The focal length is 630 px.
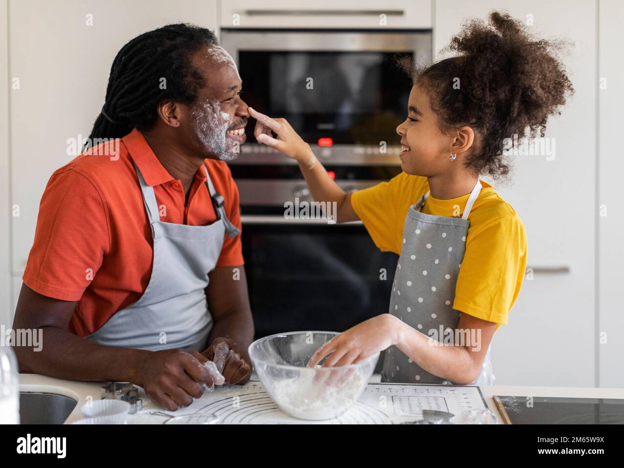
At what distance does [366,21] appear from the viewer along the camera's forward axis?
215cm

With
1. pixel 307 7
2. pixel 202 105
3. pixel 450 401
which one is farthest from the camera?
pixel 307 7

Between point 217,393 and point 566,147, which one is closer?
point 217,393

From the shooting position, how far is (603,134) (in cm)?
214

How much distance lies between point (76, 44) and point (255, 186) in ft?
2.58

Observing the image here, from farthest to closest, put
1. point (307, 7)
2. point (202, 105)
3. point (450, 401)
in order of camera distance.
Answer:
point (307, 7) > point (202, 105) > point (450, 401)

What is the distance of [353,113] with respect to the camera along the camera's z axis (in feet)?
7.26

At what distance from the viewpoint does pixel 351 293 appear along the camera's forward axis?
224 centimetres

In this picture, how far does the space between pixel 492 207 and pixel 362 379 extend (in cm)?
46

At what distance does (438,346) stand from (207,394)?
0.39 metres

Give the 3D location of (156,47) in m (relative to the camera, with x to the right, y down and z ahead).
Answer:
(-0.34, -0.40, 1.36)

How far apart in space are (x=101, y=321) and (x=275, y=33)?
1.27 metres

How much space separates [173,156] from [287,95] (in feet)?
2.95

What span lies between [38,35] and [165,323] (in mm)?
1381

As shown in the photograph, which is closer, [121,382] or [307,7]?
[121,382]

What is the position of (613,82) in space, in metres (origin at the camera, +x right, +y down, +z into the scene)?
(1.01, -0.51, 2.13)

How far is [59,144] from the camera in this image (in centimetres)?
222

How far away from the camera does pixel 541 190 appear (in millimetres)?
2172

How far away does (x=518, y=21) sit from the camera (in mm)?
1372

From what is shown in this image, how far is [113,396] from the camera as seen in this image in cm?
100

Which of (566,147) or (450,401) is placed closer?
(450,401)

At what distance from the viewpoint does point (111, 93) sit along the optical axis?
1435 mm

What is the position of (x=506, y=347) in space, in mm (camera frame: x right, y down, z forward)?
(677, 394, 2201)
